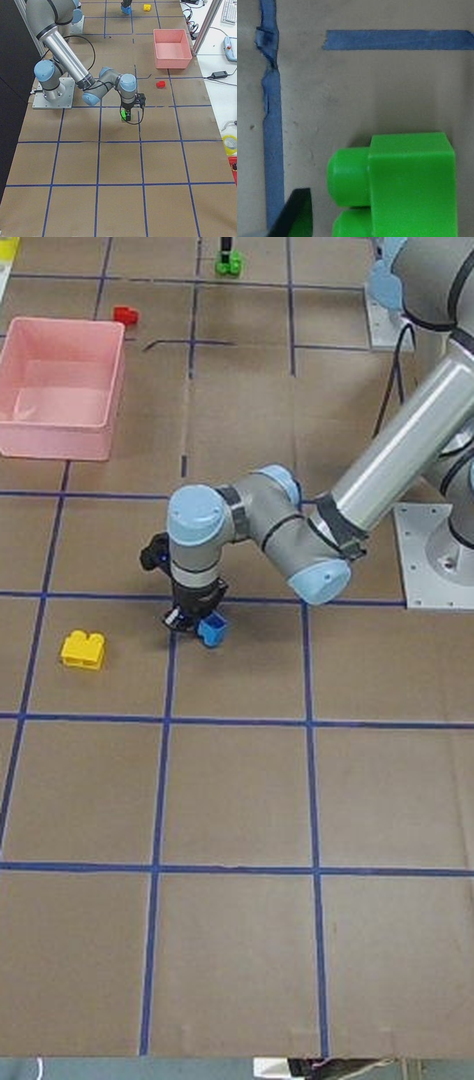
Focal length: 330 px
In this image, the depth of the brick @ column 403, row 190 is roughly 6 inches.
